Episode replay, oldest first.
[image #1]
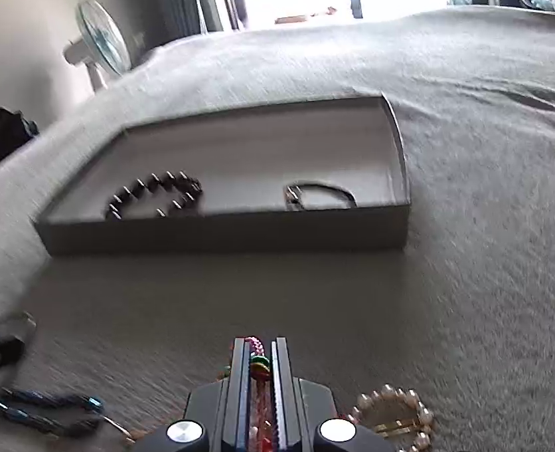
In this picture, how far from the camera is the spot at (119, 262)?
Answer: 11.4 inches
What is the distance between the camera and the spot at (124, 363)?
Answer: 8.2 inches
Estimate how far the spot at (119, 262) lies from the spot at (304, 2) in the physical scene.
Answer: 113.2 inches
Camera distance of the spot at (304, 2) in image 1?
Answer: 103.5 inches
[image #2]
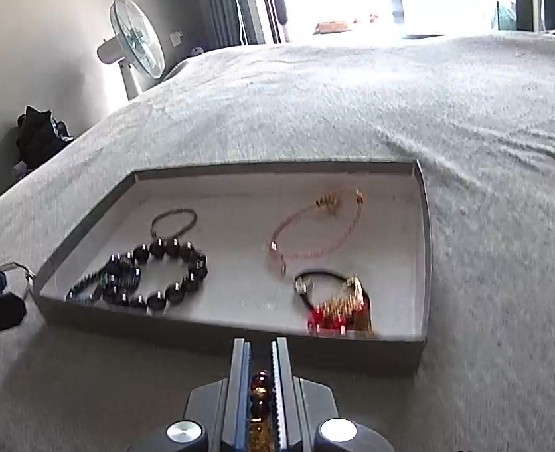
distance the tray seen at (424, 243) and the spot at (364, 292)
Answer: 2.1 inches
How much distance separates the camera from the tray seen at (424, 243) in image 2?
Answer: 10.5 inches
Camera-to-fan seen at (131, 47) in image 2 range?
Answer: 62.6 inches
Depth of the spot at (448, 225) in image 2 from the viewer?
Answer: 12.5 inches
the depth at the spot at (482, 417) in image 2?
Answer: 7.1 inches
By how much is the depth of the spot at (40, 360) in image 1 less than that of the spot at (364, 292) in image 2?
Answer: 2.1 inches
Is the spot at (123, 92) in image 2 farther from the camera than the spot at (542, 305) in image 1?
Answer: yes
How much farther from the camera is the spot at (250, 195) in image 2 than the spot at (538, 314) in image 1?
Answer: 8.5 inches
